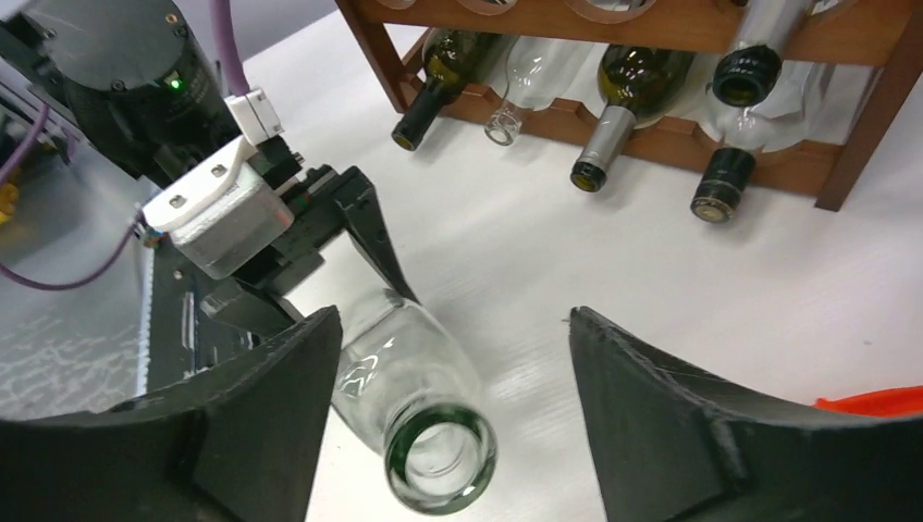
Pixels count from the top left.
(1) If the gripper always grabs whichever remaining object is closest to the camera, would it grab the wine bottle @ (x=748, y=70) later than the dark green bottle @ (x=463, y=53)?
A: yes
B: no
Solution: B: no
(2) Is the wine bottle @ (x=748, y=70) more or less of a hazard to an arm working on the left side of the view than to one on the right?
A: less
B: more
Solution: A: less
(3) A robot computes the horizontal offset from the wine bottle @ (x=748, y=70) to the dark green bottle @ (x=463, y=53) in image pixels, with x increasing rightward. Is that offset positive or negative?
A: positive
B: negative
Solution: B: negative
(4) Pulled directly away from the camera, would the wine bottle @ (x=748, y=70) lead the way ahead of the dark green bottle @ (x=463, y=53)?
A: yes
B: no
Solution: B: no
(5) Which side should I shove the wine rack @ (x=866, y=32) from, right or left, so it slides out of the frame across the more distant side edge?
A: left
B: right
Solution: B: right
